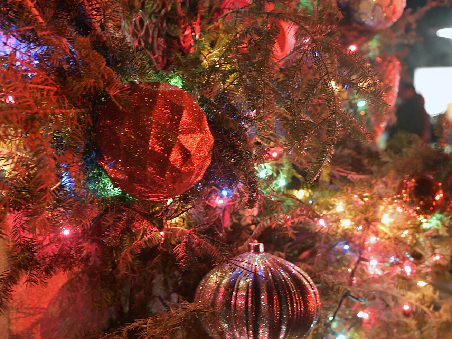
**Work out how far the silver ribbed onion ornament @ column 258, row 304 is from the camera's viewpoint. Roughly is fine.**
52 cm

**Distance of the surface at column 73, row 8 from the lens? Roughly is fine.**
45 cm

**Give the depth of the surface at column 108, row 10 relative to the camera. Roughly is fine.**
46 cm

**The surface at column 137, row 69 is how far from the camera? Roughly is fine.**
49 cm

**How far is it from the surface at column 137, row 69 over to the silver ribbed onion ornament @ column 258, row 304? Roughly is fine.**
28 cm

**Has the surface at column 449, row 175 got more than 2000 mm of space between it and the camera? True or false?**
False

